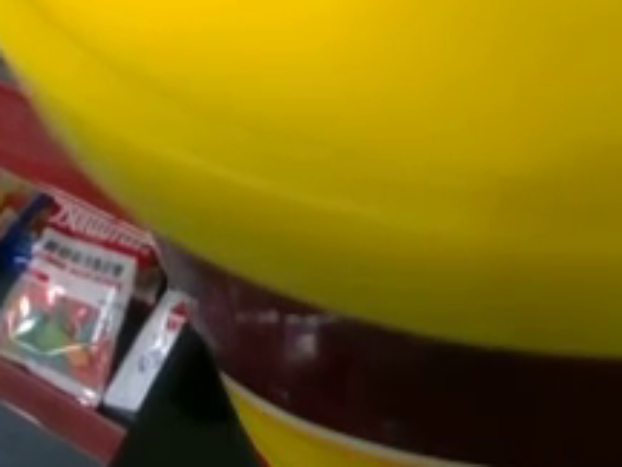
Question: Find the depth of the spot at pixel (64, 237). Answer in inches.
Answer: 33.1 in.

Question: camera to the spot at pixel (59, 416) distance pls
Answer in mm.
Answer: 812 mm.

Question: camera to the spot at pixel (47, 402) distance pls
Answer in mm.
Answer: 814 mm.

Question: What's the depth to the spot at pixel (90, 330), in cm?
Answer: 80.8 cm.

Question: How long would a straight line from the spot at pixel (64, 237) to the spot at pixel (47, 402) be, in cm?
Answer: 13.7 cm.

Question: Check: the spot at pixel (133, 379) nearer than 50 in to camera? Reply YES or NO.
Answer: YES.

